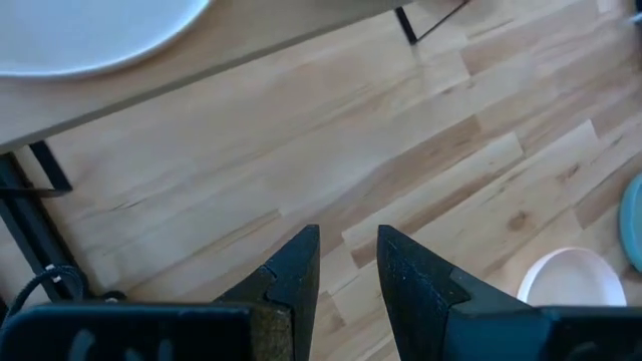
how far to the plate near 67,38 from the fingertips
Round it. 17 cm
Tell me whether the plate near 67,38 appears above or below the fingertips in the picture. above
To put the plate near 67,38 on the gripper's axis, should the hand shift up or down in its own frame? up
